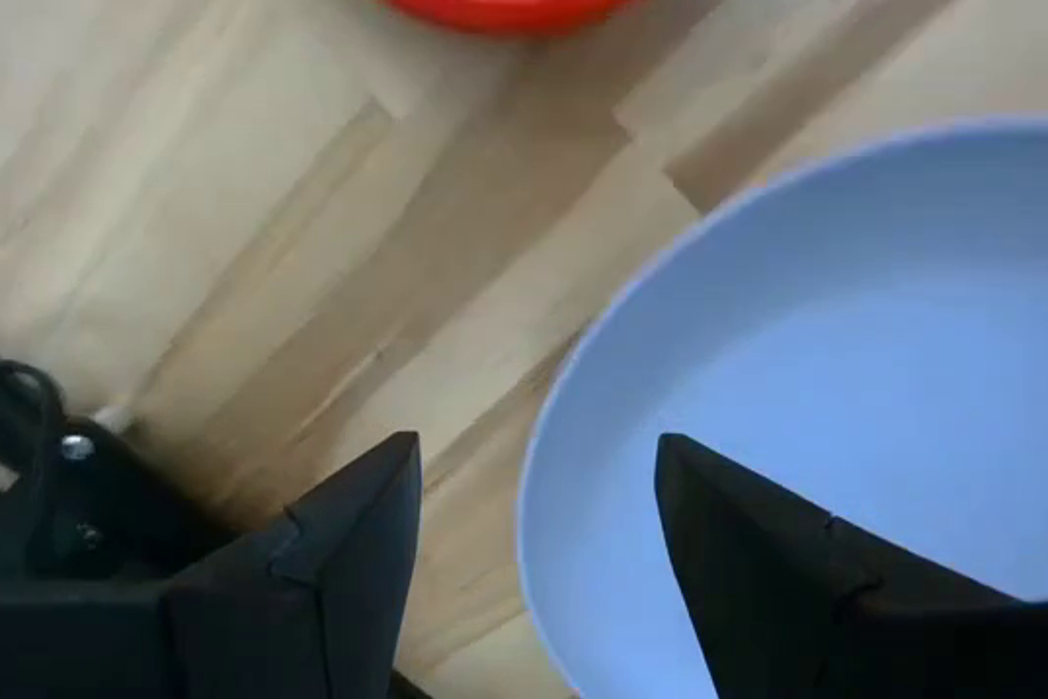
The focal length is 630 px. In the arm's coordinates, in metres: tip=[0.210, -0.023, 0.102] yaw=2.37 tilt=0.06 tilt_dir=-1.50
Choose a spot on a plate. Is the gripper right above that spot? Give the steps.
Plate: pixel (861, 332)
Going straight down, the gripper lands at: (535, 309)
Offset right in the picture ≈ 0.112 m
Offset up in the picture ≈ -0.007 m
Picture right, in the arm's axes = (cos(yaw), sin(yaw)) = (cos(2.37), sin(2.37)) = (-0.717, 0.697)
Picture up, in the arm's axes = (-sin(yaw), cos(yaw)) = (-0.697, -0.717)
Move = offset right · picture right + offset up · picture up = 0.112 · (-0.717, 0.697) + (-0.007) · (-0.697, -0.717) = (-0.075, 0.083) m
Target = tip + move = (0.210, -0.023) + (-0.075, 0.083) = (0.135, 0.060) m
Length of the move = √((-0.075)² + 0.083²) = 0.112 m
Lined up (within 0.02 m)? 0.112 ≥ 0.02, so no
